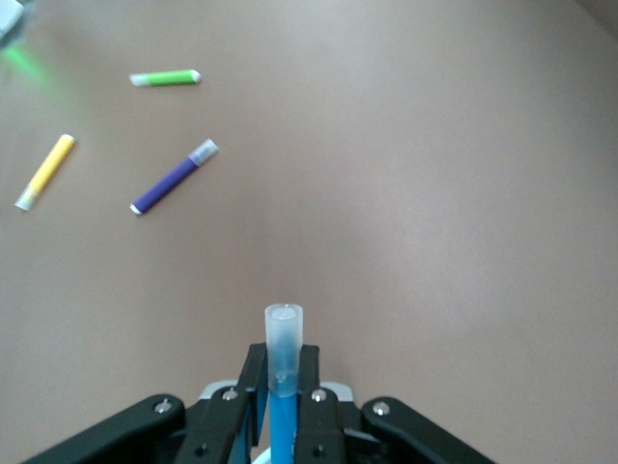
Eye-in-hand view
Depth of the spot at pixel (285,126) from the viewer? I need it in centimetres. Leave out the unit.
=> 45.3
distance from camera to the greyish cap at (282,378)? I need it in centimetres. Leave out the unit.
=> 15.2
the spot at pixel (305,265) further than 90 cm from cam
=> no
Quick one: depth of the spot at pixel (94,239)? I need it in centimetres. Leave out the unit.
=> 47.7
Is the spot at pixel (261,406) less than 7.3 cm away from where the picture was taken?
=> no
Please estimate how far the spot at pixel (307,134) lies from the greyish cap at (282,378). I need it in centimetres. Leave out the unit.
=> 33.2
